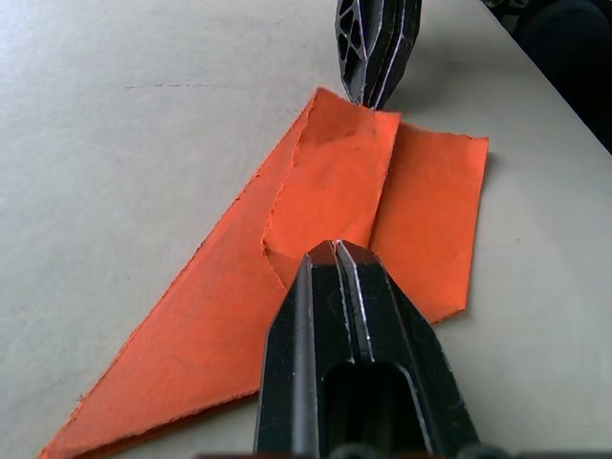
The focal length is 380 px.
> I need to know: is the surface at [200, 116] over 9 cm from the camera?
yep
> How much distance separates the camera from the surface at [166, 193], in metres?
0.131 m
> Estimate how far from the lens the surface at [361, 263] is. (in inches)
2.9 in
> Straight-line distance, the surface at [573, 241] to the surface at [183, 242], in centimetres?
13.3 cm
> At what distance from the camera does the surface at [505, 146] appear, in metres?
0.162 m
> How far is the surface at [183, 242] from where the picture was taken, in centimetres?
11.6 cm
